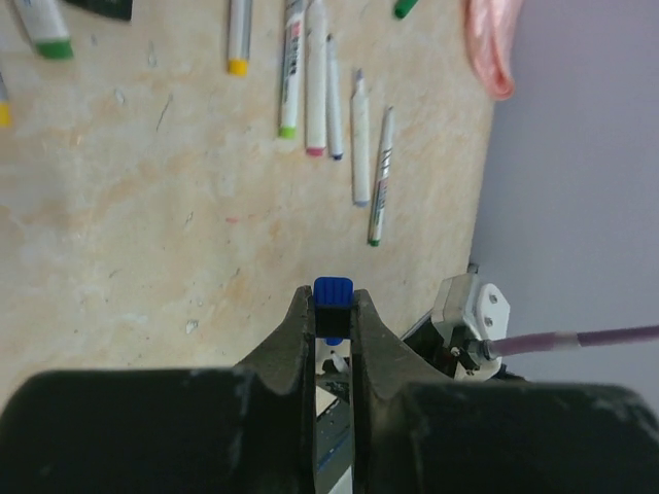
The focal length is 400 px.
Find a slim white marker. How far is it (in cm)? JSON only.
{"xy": [360, 98], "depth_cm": 31.5}
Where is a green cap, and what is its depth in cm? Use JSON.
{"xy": [56, 50], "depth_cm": 14.5}
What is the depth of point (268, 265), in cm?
28.2
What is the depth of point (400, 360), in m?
0.083
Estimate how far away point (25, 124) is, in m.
0.149
